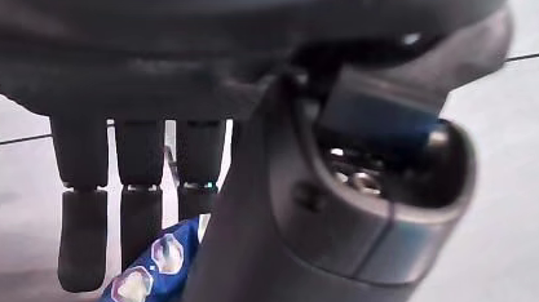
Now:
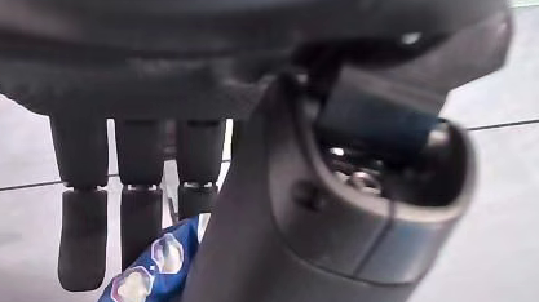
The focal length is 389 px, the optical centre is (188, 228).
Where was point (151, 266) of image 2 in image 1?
on the gripper
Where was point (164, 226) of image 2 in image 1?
on the gripper
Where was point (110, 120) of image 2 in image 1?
on the gripper
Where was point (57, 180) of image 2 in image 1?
moved
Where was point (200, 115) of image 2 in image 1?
on the gripper
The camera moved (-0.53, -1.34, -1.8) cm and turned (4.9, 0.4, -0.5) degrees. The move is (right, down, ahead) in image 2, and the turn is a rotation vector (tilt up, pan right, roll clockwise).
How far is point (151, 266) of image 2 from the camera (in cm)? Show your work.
Same point in image 1: it moves with the camera, so can't triangulate
Estimated depth ≈ 7.0 cm
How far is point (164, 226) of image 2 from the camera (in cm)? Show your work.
Same point in image 1: it moves with the camera, so can't triangulate
Estimated depth ≈ 7.5 cm
